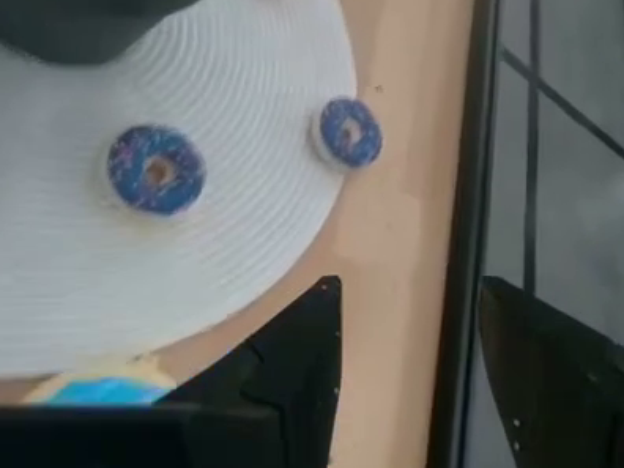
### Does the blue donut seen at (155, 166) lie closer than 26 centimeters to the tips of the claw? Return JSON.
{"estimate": true}

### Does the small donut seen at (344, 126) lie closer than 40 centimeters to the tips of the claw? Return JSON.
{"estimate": true}

